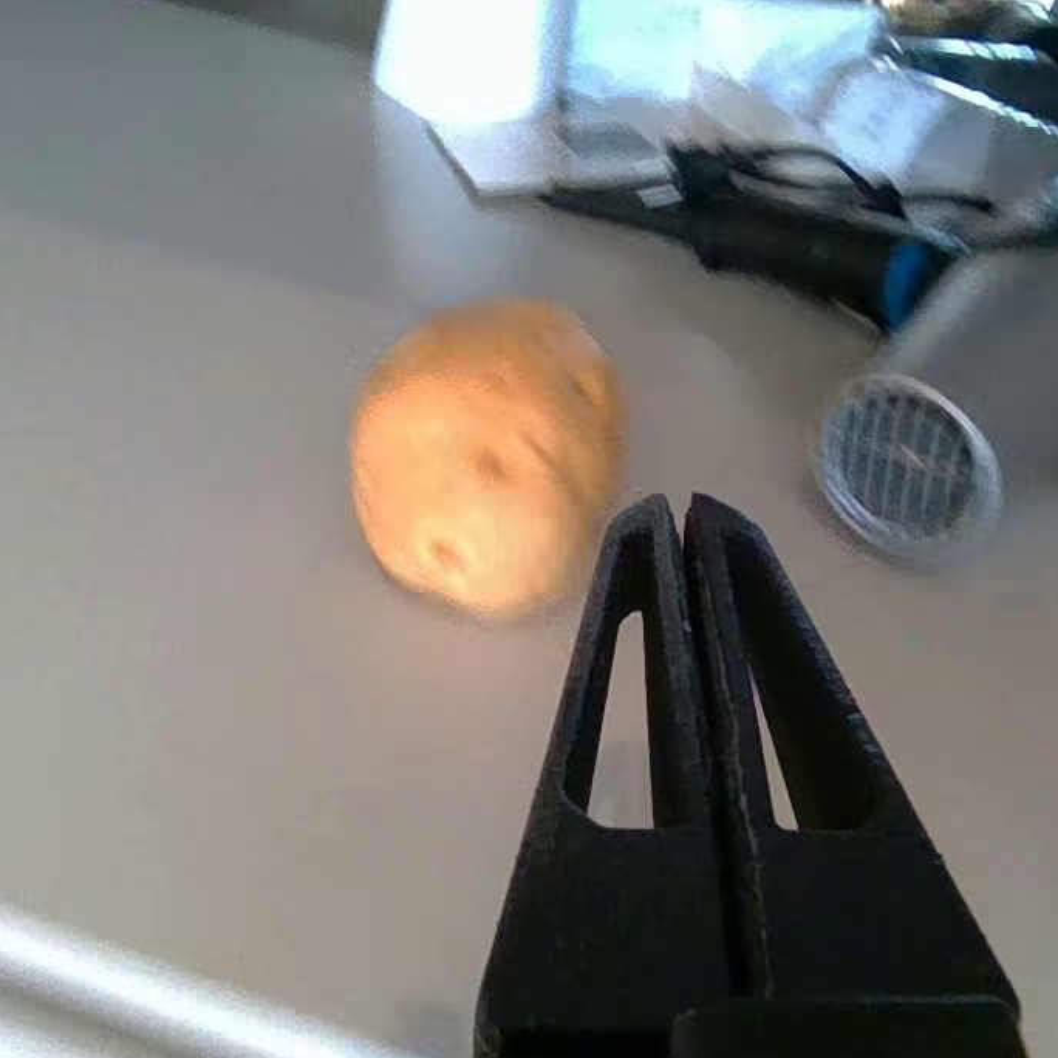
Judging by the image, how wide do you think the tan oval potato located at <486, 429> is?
around 2.4 inches
